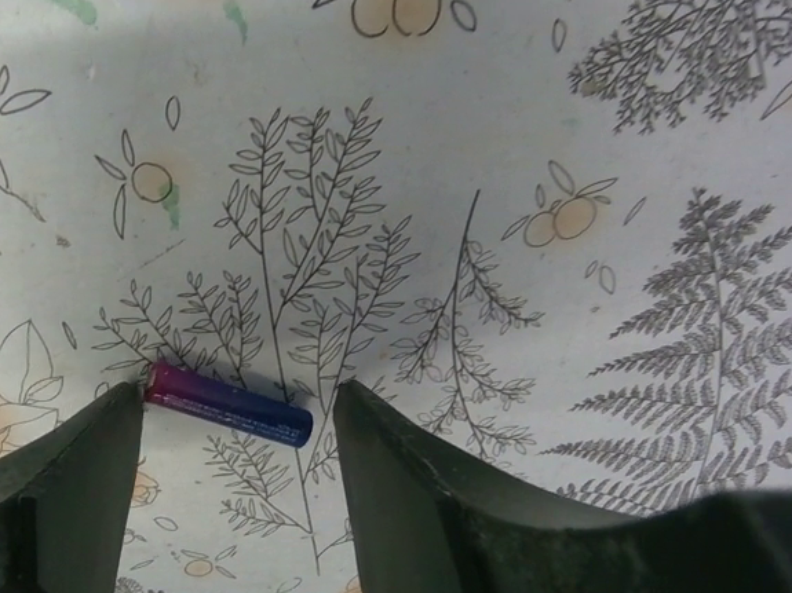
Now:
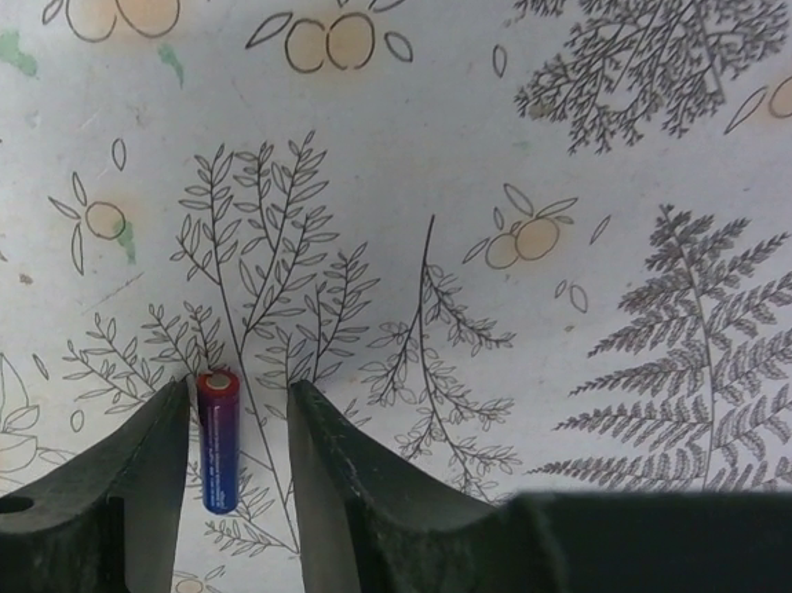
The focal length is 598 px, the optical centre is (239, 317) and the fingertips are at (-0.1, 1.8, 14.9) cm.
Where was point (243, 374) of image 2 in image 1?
[275, 348]
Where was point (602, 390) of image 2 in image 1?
[619, 371]
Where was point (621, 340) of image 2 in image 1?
[642, 322]
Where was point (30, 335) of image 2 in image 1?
[62, 301]
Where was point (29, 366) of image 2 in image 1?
[57, 335]
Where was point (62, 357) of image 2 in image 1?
[93, 325]
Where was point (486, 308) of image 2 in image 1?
[519, 287]
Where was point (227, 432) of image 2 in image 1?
[253, 408]
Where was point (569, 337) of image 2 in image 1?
[594, 318]
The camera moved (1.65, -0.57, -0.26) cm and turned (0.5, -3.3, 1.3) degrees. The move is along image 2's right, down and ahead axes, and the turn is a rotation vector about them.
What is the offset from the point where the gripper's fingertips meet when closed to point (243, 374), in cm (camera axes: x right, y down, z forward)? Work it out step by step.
Match in image 1: (275, 348)
Lens distortion: small
Without the rotation = (275, 348) rotated by (-0.5, 3.3, -1.3) degrees = (311, 352)
Disparity in x = 311 − 243 = 68 px
Pixels from centre = 311 − 239 = 72 px
Depth = (focal length × move right − pixels from centre × move ahead) / disparity = (598 × 1.65 − 72 × (-0.26)) / 68 = (986.7 − (-18.72)) / 68 = 1005.42 / 68 = 14.8 cm
Right of the camera = (x − centre x) × depth / focal length = (243 − 239) × 14.8 / 598 = 0.1 cm
Down from the camera = (y − centre y) × depth / focal length = (374 − 317) × 14.8 / 598 = 1.4 cm
From the fingertips = (right, down, depth) − fingertips = (0.1, 1.4, 14.8) − (-0.1, 1.8, 14.9) = (0.2, -0.4, -0.1) cm
Would the fingertips close on that exact spot? yes
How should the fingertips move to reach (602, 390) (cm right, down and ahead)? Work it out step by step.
Match in image 1: (619, 371)
Lens distortion: small
Without the rotation = (619, 371) rotated by (-0.5, 3.3, -1.3) degrees = (671, 369)
Disparity in x = 671 − 602 = 69 px
Pixels from centre = 671 − 239 = 432 px
Depth = (focal length × move right − pixels from centre × move ahead) / disparity = (598 × 1.65 − 432 × (-0.26)) / 69 = (986.7 − (-112.32)) / 69 = 1099.02 / 69 = 15.9 cm
Right of the camera ≈ 9.8 cm
Down from the camera ≈ 1.9 cm
From the fingertips = (right, down, depth) − fingertips = (9.8, 1.9, 15.9) − (-0.1, 1.8, 14.9) = (9.9, 0.1, 1.0) cm
Would the fingertips close on that exact spot? no
